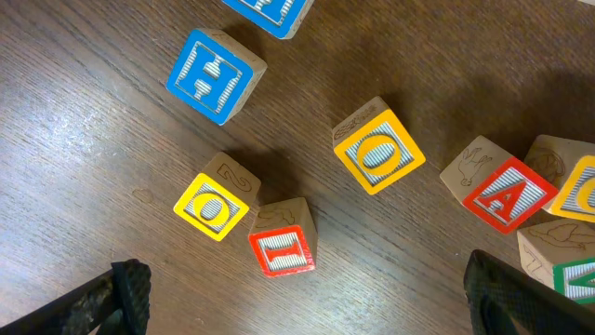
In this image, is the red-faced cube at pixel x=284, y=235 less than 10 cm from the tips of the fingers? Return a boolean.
True
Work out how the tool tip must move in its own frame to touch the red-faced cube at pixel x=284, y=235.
Left: 0.7 cm / down: 2.8 cm / forward: 5.4 cm
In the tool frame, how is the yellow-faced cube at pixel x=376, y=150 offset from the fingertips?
Right: 3.5 cm / up: 2.1 cm / forward: 5.2 cm
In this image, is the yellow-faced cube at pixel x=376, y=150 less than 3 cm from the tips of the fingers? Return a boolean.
False
